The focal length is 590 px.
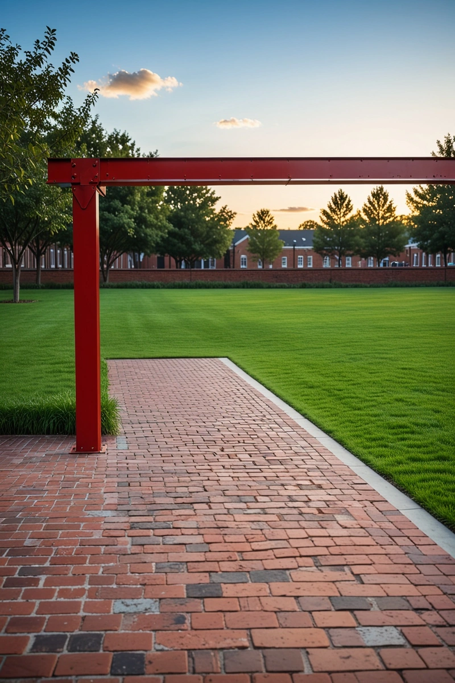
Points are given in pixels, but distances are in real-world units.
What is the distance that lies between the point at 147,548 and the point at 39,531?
90 centimetres

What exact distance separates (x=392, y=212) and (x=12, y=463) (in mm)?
65144

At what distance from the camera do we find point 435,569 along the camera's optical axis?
12.8ft

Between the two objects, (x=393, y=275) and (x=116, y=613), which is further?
(x=393, y=275)

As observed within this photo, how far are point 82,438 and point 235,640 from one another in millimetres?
4035

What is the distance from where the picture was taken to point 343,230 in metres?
65.4

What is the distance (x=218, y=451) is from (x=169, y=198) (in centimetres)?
6214

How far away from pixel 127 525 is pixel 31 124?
9404 millimetres

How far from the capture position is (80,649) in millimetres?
2994

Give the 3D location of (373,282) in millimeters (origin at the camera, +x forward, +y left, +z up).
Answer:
(51812, -12705, 5176)

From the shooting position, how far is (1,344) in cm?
1580

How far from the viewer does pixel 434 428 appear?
7570 mm

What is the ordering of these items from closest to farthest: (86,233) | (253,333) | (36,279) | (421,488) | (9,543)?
(9,543), (421,488), (86,233), (253,333), (36,279)

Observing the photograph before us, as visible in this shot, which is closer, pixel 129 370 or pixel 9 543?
pixel 9 543

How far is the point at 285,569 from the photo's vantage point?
3891mm

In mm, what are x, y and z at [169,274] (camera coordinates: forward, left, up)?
(50156, 4867, 5634)

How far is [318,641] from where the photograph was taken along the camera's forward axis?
10.1 ft

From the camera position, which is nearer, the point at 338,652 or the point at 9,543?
the point at 338,652

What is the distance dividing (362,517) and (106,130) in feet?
150

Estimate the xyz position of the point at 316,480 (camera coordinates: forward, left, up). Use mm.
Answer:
(5727, -857, -1339)

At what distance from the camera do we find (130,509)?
16.3 ft

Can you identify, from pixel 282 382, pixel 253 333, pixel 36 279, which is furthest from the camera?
pixel 36 279

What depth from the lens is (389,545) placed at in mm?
4262
